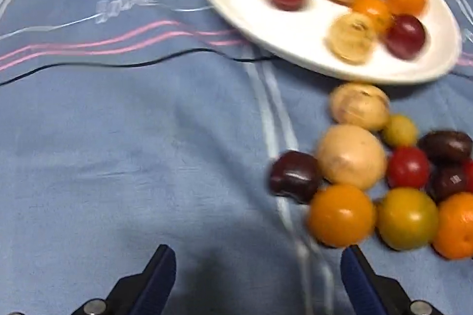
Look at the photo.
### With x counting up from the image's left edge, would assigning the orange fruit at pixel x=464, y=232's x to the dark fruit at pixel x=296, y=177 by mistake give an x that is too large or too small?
Too large.

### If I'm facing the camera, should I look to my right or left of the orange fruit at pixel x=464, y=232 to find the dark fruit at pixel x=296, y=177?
Right.

